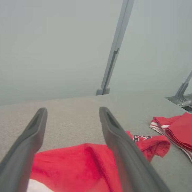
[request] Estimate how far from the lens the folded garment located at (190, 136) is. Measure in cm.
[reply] 39.0 cm
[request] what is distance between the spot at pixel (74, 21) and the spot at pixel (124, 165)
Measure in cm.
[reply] 69.4 cm
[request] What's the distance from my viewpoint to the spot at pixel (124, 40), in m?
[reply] 0.830 m
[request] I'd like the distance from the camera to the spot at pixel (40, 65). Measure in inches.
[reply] 25.4 in
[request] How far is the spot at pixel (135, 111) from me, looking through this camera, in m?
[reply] 0.491 m
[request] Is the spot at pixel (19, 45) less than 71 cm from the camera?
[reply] yep
